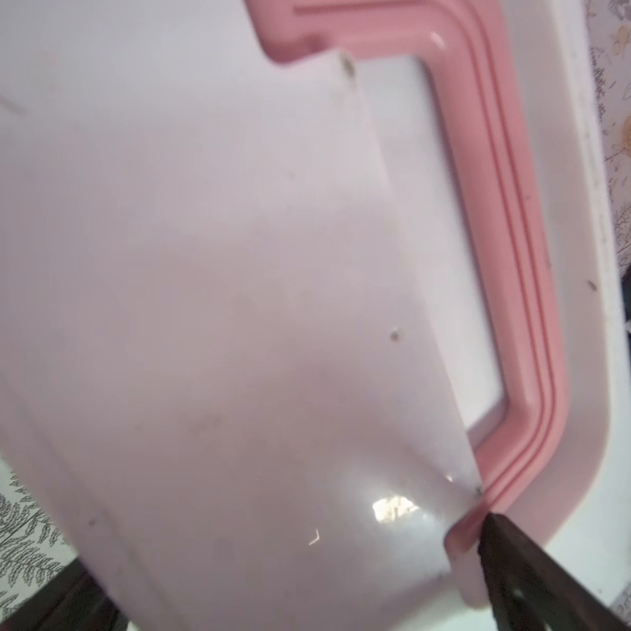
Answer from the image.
teleop check: sideways distance from claw to the pink handle at (450, 31), in centimeters? Right: 2.8 centimeters
remaining end effector advance to the pink handle at (450, 31), in centimeters? 2.6 centimeters
Quick one: in the hand's frame, is the pink handle at (450, 31) up or down from the tool line, and how far, in centimeters? Up: 10.6 centimeters
